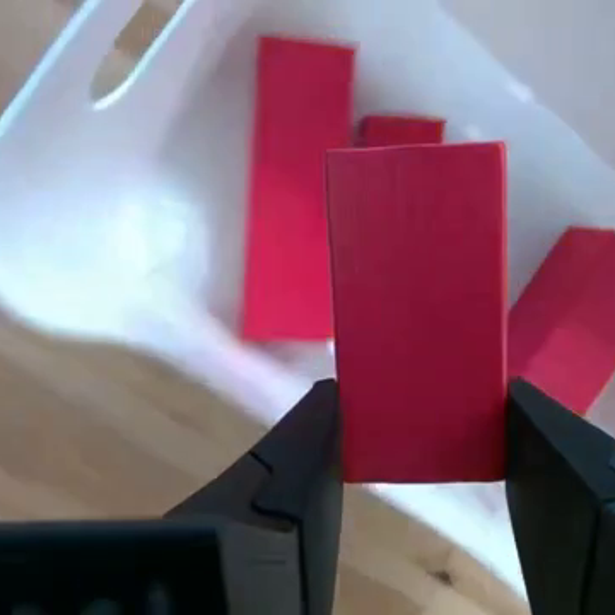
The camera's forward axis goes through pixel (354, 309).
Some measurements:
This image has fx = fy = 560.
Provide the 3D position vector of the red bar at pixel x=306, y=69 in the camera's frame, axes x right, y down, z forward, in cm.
(-1.7, -7.0, 16.3)
